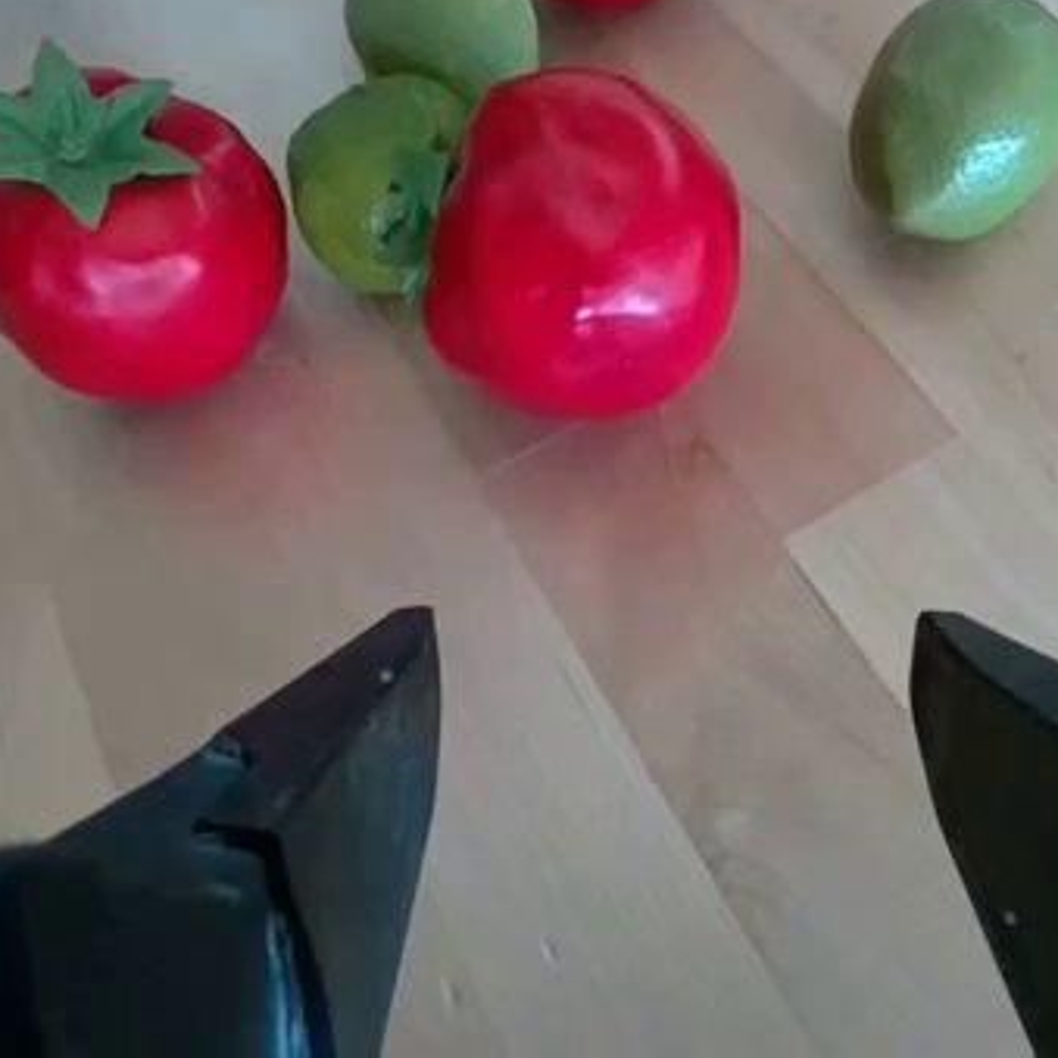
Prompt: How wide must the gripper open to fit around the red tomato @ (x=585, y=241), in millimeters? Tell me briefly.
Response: The red tomato @ (x=585, y=241) is approximately 58mm in width.

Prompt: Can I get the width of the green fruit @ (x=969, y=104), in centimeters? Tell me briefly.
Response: The green fruit @ (x=969, y=104) is roughly 5.8cm across.

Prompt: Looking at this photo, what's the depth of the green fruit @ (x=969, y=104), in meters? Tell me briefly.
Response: The green fruit @ (x=969, y=104) is at a depth of 0.217m.

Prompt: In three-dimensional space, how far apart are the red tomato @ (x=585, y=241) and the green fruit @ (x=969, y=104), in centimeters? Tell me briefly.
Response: The 3D distance between the red tomato @ (x=585, y=241) and the green fruit @ (x=969, y=104) comes to 9.6cm.

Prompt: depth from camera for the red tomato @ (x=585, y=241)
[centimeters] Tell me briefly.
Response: Looking through the camera, the red tomato @ (x=585, y=241) is about 18.4cm away.

